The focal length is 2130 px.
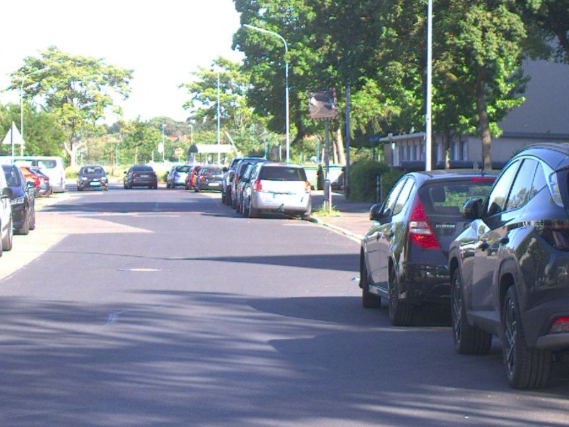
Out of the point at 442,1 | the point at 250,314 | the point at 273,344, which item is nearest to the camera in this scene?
the point at 273,344

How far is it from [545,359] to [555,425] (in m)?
1.14

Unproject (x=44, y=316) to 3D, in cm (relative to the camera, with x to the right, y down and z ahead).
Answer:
(-251, 107, 2217)

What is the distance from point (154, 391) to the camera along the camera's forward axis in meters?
15.0

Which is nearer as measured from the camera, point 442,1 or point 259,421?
point 259,421

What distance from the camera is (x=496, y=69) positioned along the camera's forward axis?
69.4 m

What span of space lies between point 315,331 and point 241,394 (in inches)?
230

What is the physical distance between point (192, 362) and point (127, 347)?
1399 millimetres

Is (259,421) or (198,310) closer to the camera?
(259,421)

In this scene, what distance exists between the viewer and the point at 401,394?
14.6m

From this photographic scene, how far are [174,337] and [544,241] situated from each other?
6.32 m

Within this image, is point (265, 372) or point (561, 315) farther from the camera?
point (265, 372)

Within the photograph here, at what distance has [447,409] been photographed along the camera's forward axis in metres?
13.8

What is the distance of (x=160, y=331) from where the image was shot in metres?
20.2

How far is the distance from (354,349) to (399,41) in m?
41.5

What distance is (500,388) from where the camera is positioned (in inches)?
594

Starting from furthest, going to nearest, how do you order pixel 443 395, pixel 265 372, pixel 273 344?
pixel 273 344
pixel 265 372
pixel 443 395

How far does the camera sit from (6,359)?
17368 millimetres

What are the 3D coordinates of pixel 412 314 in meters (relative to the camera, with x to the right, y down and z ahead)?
(1.21, 0.96, 20.32)

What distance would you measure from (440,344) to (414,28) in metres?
42.4

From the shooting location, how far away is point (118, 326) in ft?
68.4

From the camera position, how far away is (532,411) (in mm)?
13675

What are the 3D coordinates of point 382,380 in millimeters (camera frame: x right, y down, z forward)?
(715, 1210, 15641)
